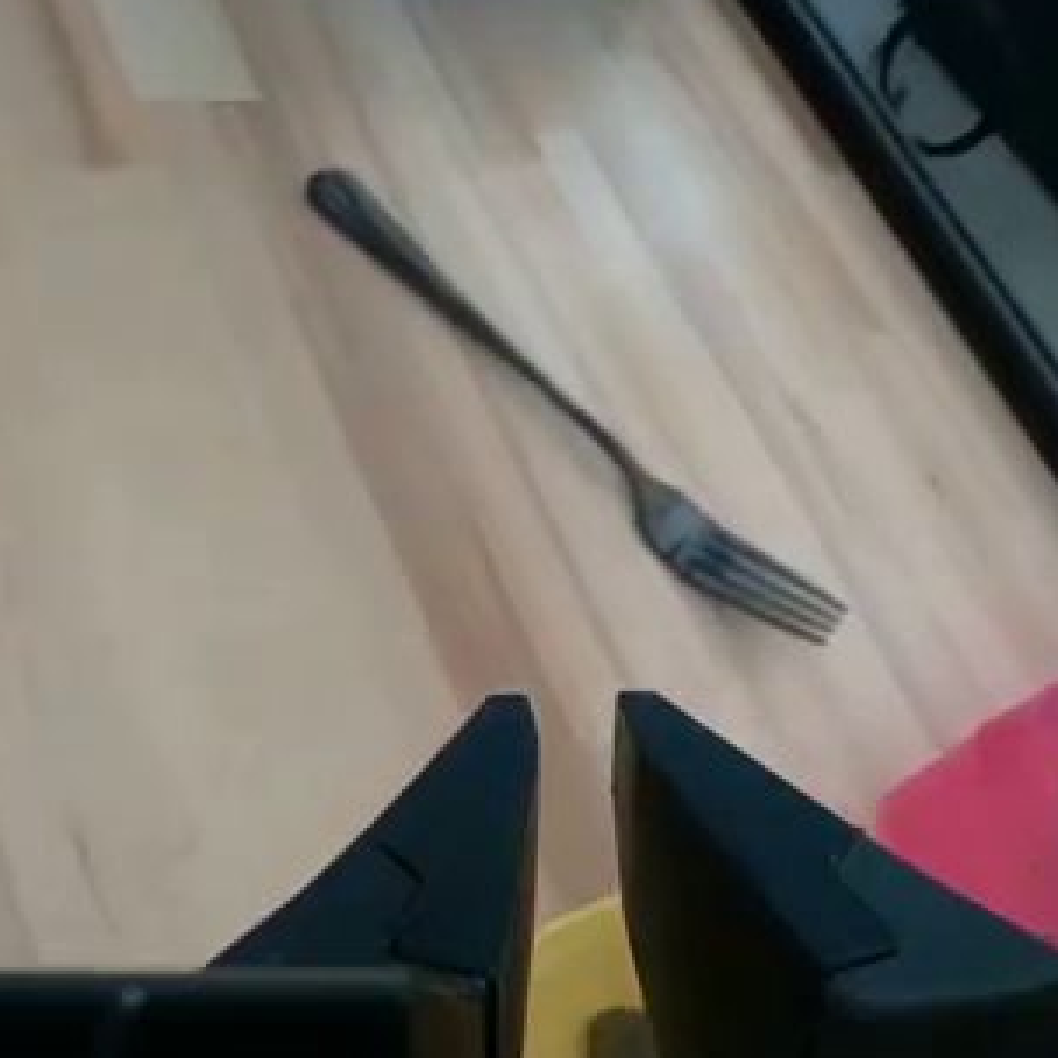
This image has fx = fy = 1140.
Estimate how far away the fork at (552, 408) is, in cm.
34.9
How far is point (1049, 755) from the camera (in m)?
0.352
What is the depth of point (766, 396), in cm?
39.0
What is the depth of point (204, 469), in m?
0.291
